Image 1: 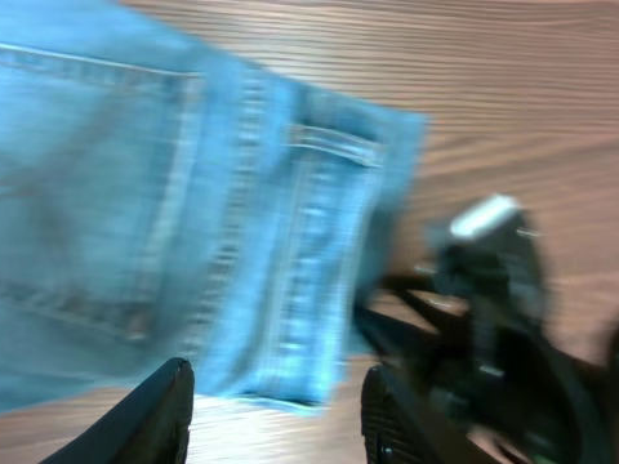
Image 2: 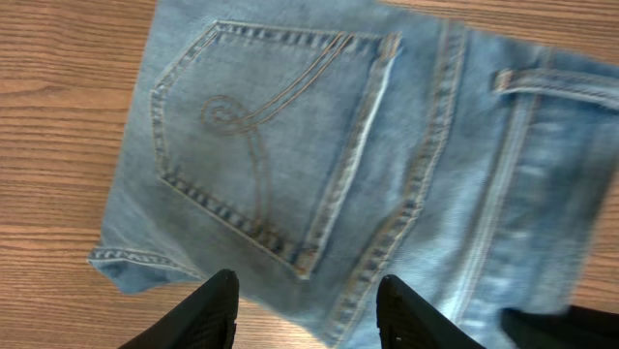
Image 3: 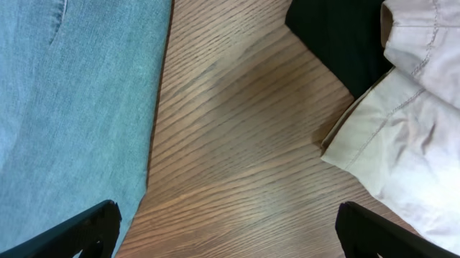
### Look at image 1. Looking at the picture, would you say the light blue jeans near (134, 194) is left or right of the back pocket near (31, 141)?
Right

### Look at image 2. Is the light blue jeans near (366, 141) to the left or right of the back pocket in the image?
Right

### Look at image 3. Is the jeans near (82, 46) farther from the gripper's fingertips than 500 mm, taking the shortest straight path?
No

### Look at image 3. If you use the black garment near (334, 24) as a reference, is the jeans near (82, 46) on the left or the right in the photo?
Left

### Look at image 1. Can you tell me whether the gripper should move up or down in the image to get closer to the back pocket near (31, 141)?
Up

